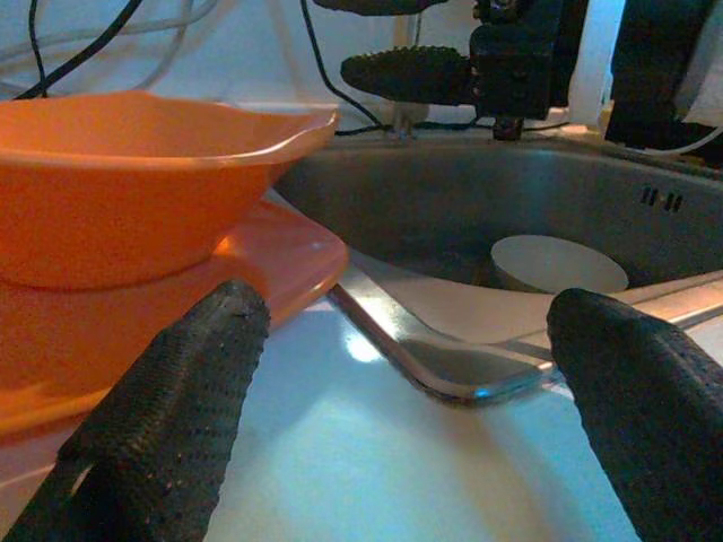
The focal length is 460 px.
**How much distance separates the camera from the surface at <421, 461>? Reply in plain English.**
Its depth is about 11.6 cm.

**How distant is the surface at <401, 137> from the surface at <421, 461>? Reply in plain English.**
Estimated: 52.4 cm.

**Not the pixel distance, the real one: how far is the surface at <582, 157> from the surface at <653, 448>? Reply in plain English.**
Roughly 62.6 cm.

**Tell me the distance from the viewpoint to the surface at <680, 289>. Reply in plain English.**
It's roughly 21.5 cm from the lens.

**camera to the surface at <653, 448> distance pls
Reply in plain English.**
I'd estimate 6.6 cm.

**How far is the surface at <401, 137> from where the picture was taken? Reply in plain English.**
Around 58.8 cm.

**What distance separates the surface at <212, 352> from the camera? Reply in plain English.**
Approximately 7.2 cm.

